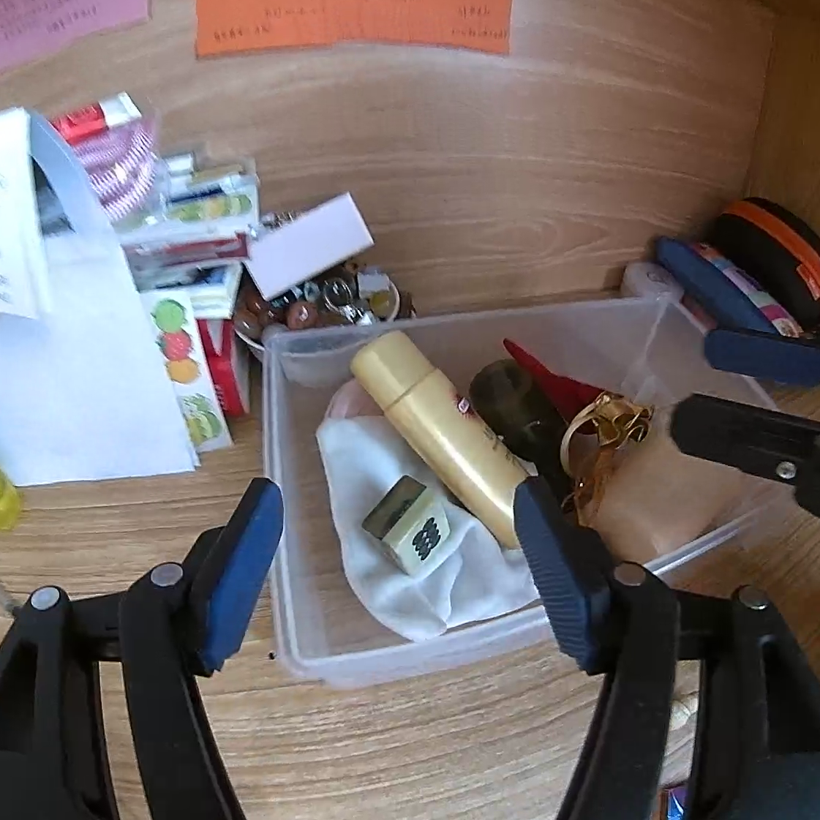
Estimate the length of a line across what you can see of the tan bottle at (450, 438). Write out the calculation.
Real size ≈ 2.7 cm
Edges: (425, 461), (476, 416)
Size in the image = √((476 - 425)² + (461 - 416)²) = 68 px
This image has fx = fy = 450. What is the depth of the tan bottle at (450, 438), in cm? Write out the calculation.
Depth = focal length × real size / size in the image = 450 × 2.7 / 68 = 17.9 cm
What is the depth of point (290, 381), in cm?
23.7
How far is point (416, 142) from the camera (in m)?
0.28
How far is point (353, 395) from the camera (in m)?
0.20
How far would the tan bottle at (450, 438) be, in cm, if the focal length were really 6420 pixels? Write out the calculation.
Depth = focal length × real size / size in the image = 6420 × 2.7 / 68 = 254.9 cm
